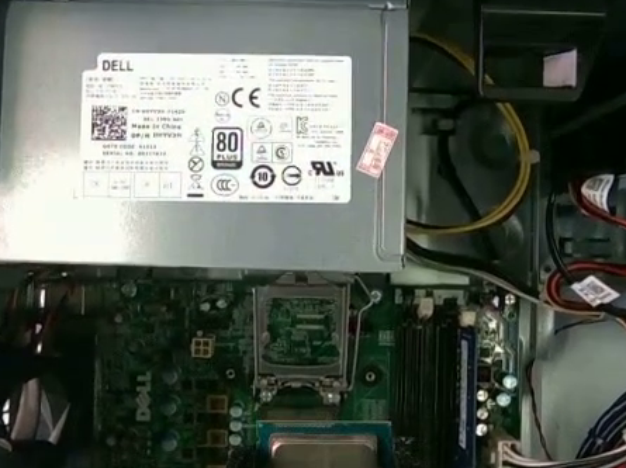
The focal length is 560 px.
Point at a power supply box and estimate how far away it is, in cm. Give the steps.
Position in the image: (196, 117)
Edge pixels: (0, 122), (403, 132)
Size in the image = √((403 − 0)² + (132 − 122)²) = 403 px
True size ≈ 11.6 cm
Distance = focal length × true size ÷ size in the image = 560 × 11.6 ÷ 403 = 16.1 cm
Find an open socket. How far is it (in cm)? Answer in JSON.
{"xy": [303, 335], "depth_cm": 30.0}
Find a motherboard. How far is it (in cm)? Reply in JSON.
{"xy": [168, 385], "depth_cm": 29.8}
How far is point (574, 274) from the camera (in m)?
0.239
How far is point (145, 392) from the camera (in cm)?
29.9
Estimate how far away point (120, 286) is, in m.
0.301
